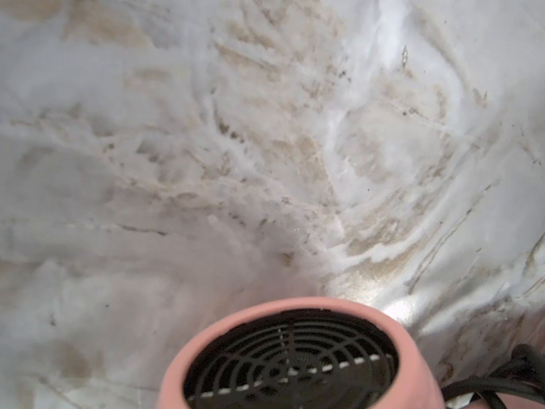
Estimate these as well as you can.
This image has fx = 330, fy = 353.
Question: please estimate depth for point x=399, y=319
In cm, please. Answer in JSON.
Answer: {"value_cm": 12.9}

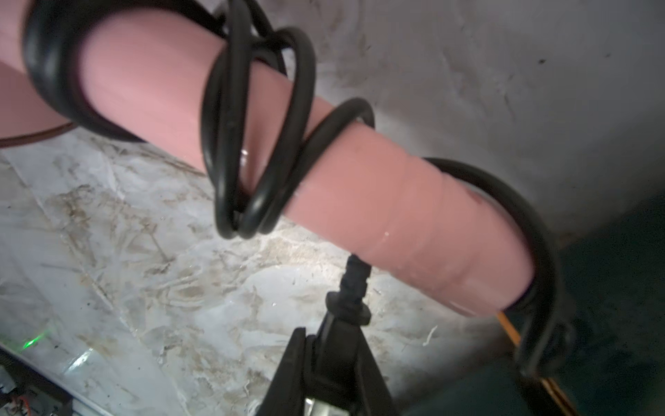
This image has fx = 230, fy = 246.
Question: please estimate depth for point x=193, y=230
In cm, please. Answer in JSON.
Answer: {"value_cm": 17.2}

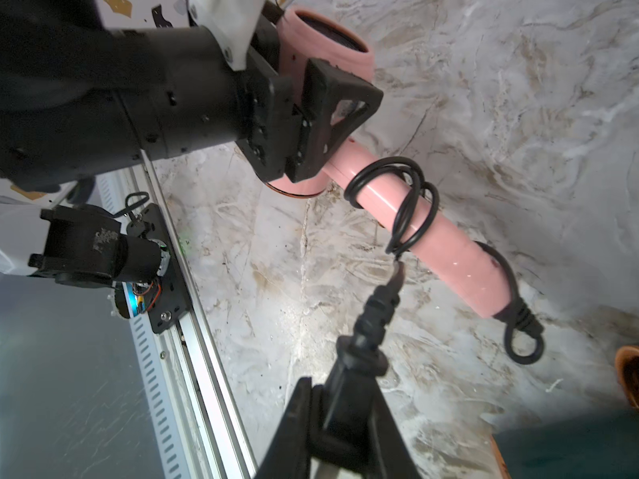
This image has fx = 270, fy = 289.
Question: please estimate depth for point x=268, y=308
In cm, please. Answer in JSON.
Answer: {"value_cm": 35.4}

